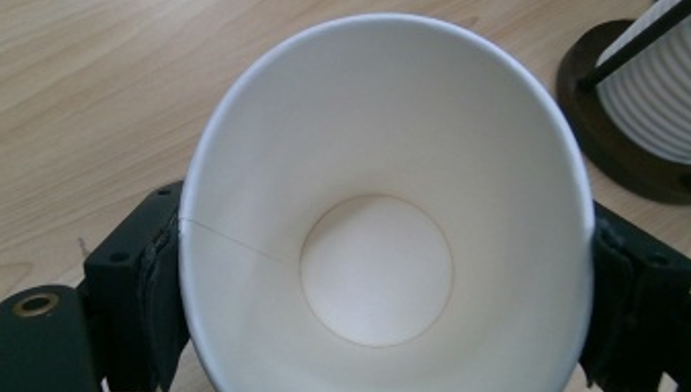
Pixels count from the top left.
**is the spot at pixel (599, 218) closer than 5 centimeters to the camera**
nope

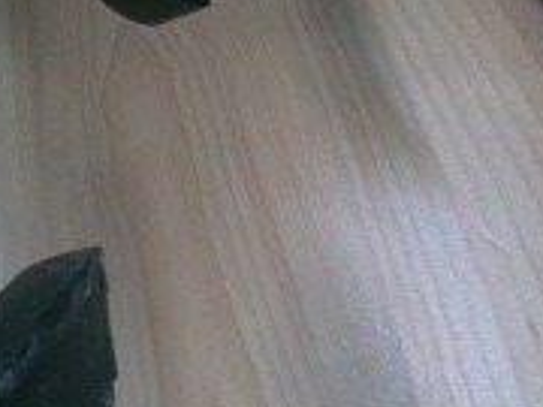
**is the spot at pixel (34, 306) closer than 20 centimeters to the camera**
yep

